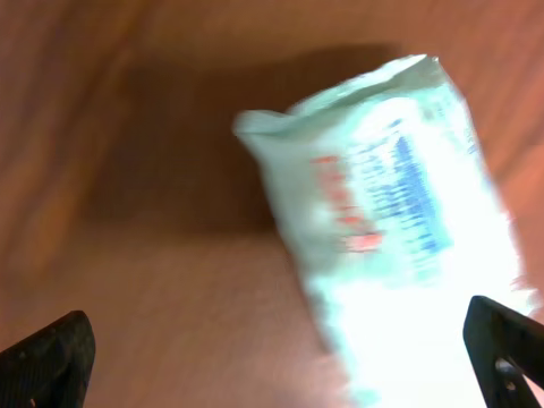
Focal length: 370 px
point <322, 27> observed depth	16.9 centimeters
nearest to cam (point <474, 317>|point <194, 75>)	point <474, 317>
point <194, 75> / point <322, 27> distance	6.3 centimeters
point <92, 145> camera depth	16.9 centimeters
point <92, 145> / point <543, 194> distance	20.7 centimeters
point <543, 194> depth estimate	16.5 centimeters
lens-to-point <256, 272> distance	16.6 centimeters
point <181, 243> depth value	16.7 centimeters
